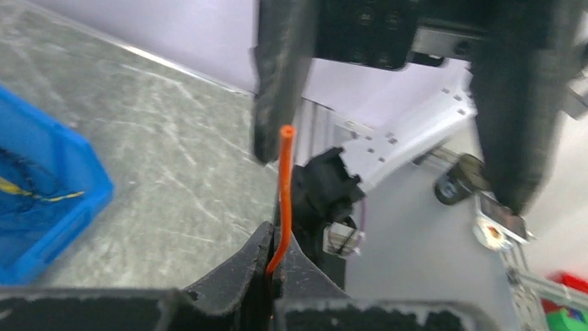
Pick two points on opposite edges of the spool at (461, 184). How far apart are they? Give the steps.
True span ≈ 7.0 cm
Endpoints: (453, 166), (467, 197)
Apparent span = √((467 - 453)² + (197 - 166)²) = 34 px
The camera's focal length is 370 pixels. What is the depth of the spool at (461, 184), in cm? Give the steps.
Distance = focal length × true span / apparent span = 370 × 7.0 / 34 = 76.2 cm
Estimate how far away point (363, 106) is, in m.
0.772
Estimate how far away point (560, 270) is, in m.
1.754
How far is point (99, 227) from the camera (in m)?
0.459
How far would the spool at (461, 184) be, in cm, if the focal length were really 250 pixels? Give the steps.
Distance = focal length × true span / apparent span = 250 × 7.0 / 34 = 51.5 cm
